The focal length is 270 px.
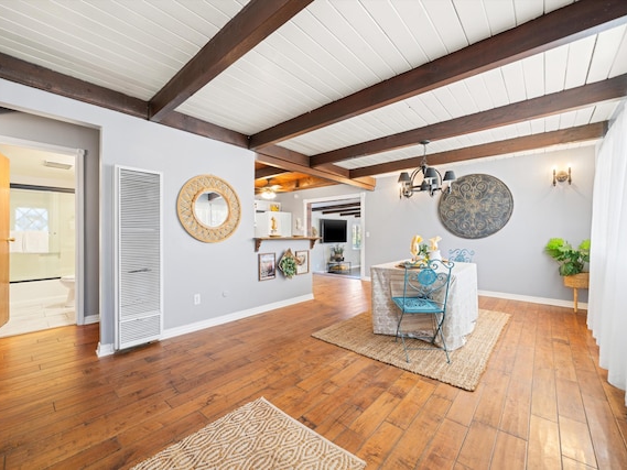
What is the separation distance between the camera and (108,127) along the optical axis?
2551mm

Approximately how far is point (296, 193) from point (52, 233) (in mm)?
5713

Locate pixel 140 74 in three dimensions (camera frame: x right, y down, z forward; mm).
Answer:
(-1505, -1395, 2273)

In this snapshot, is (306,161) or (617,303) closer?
(617,303)

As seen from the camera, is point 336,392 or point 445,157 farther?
point 445,157

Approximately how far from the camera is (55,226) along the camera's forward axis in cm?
554

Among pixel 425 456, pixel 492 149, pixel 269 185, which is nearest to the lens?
pixel 425 456

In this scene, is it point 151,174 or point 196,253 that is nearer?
point 151,174

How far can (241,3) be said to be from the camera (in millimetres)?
1582

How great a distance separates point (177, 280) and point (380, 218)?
4.67 metres

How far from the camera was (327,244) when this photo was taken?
9113 mm

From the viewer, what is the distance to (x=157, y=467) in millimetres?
1320

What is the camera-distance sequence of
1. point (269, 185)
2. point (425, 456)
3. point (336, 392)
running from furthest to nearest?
point (269, 185)
point (336, 392)
point (425, 456)

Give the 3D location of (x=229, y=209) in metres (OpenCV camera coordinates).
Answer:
(-1.13, -0.34, 3.58)

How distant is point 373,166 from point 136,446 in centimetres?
529

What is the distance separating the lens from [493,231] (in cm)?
496

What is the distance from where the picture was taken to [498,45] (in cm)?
187

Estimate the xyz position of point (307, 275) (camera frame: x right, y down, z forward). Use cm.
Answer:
(-11, 73, 481)

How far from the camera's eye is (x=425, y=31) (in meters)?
1.83

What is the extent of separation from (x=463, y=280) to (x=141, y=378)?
3.13 metres

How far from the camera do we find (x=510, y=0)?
5.27 ft

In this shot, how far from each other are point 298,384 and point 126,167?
8.23ft

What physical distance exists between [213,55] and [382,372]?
9.14 ft
